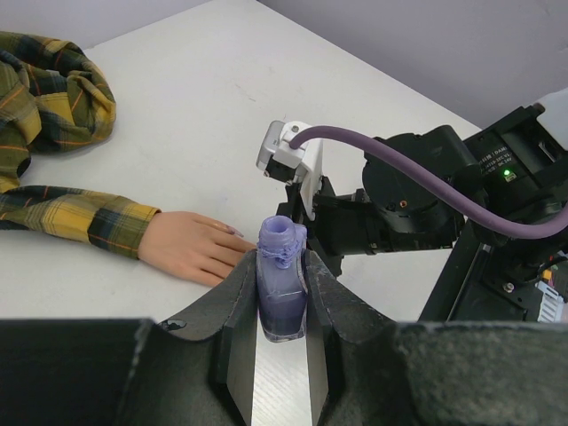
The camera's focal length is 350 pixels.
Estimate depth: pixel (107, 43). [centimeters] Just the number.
63.3
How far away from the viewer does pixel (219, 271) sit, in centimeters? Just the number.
41.2
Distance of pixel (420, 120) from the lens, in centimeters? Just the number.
67.4
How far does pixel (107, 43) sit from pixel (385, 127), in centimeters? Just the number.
53.4
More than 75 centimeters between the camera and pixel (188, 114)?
No.
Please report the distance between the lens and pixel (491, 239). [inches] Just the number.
10.4
